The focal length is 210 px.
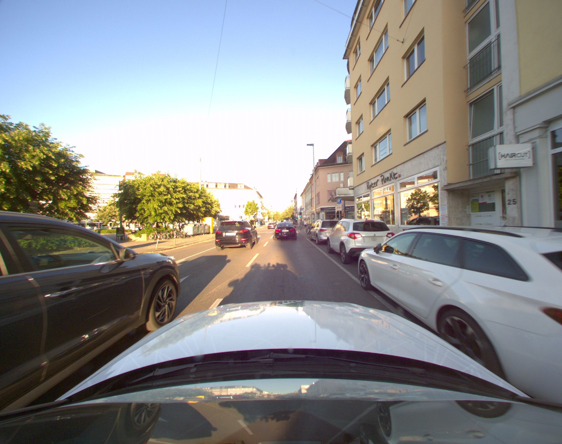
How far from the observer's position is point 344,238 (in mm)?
7383

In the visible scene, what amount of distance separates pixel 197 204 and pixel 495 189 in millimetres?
26934

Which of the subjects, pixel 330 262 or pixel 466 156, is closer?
pixel 330 262

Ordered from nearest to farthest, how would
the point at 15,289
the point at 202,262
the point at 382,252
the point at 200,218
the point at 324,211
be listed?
1. the point at 15,289
2. the point at 382,252
3. the point at 202,262
4. the point at 200,218
5. the point at 324,211

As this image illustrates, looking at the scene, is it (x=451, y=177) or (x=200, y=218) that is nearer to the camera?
(x=451, y=177)

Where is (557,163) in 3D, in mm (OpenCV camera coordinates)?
(7033, -1456, 5431)

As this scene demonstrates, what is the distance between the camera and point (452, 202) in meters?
8.36

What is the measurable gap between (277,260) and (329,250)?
2918mm

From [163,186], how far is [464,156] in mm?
24267

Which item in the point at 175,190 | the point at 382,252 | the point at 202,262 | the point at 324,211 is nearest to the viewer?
the point at 382,252

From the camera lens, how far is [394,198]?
1240 cm

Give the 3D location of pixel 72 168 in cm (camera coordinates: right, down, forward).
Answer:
(-1404, -338, 1390)

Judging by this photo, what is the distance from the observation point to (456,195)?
8.35 meters

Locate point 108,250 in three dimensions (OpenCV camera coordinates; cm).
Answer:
(-202, 34, 241)

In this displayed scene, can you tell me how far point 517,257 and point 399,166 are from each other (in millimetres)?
11408

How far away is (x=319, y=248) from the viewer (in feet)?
37.7

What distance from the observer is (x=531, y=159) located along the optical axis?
5513 millimetres

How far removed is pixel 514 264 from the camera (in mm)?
1741

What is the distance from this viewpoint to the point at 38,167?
11838 millimetres

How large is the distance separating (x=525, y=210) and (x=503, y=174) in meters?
1.12

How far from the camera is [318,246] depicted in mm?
12869

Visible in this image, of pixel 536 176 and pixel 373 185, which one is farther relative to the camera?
pixel 373 185

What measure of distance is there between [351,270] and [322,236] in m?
6.64
